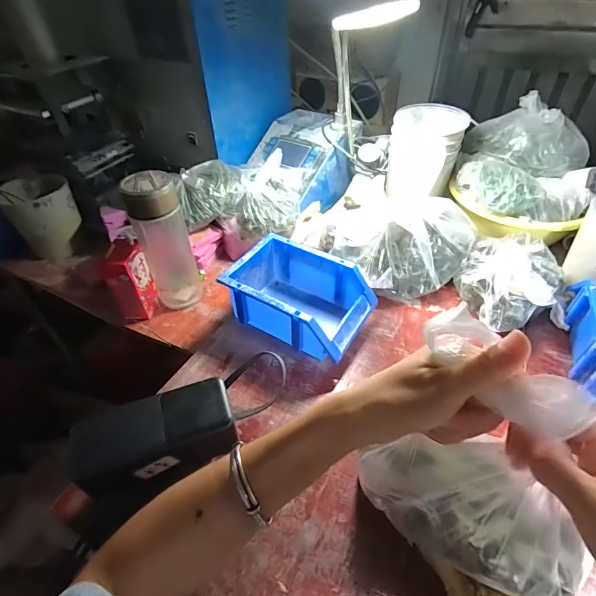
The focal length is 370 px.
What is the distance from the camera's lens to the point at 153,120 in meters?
0.699

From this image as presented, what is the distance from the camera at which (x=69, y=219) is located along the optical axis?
0.675 meters

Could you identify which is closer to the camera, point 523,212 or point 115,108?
point 523,212

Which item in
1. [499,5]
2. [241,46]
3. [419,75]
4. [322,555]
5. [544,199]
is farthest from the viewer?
[419,75]

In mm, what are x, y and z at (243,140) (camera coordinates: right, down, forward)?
(-105, -304, 710)

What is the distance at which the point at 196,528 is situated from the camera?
0.772 ft

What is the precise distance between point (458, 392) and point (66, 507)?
37.5 cm

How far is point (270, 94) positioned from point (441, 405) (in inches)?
27.78

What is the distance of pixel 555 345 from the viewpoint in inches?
19.01

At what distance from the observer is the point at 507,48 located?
104.3 centimetres

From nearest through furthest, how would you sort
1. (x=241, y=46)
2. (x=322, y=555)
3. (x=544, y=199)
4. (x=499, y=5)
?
(x=322, y=555), (x=544, y=199), (x=241, y=46), (x=499, y=5)

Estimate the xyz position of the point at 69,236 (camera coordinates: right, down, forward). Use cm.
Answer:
(-42.9, -11.5, 68.7)

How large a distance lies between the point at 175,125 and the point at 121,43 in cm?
14.6

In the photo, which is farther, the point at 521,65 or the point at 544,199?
the point at 521,65

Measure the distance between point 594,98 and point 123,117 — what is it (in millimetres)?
1243

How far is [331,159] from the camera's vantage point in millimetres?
697

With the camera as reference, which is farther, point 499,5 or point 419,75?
point 419,75

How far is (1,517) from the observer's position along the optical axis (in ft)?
2.580

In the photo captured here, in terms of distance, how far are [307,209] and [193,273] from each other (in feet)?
0.800

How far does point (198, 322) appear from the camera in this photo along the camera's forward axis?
54.7 centimetres

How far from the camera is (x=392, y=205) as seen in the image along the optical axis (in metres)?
0.659

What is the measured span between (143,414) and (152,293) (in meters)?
0.290

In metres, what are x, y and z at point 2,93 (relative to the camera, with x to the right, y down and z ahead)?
(-0.501, -0.348, 0.622)
